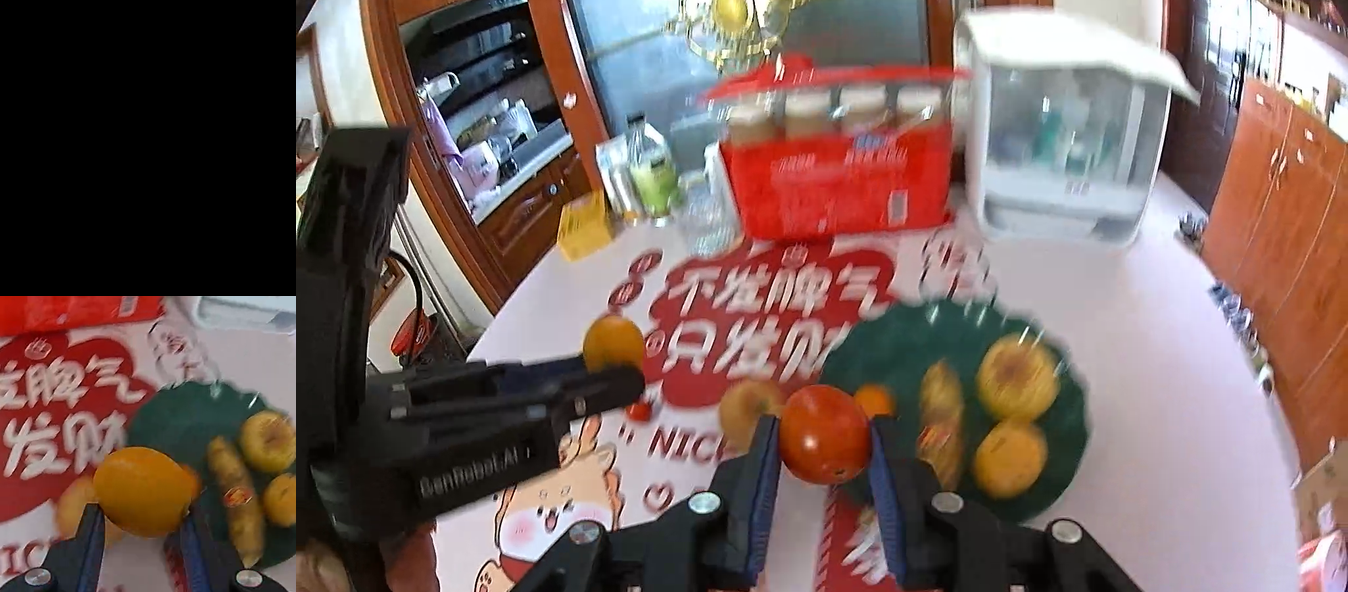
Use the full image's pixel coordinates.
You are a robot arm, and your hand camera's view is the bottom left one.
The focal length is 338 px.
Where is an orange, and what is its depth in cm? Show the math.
Position in the image: (145, 491)
Endpoints: (120, 527), (164, 453)
Span in the image = √((164 - 120)² + (527 - 453)²) = 86 px
Physical span ≈ 3.0 cm
Distance = focal length · physical span / span in the image = 338 · 3.0 / 86 = 11.8 cm
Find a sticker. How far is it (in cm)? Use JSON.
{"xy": [235, 497], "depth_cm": 31.7}
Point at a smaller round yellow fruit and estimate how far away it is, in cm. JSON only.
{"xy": [288, 500], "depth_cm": 31.3}
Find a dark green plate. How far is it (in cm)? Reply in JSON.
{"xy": [183, 415], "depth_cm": 40.1}
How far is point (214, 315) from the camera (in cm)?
53.7
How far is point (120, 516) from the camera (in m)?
0.111
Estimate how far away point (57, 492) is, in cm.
32.7
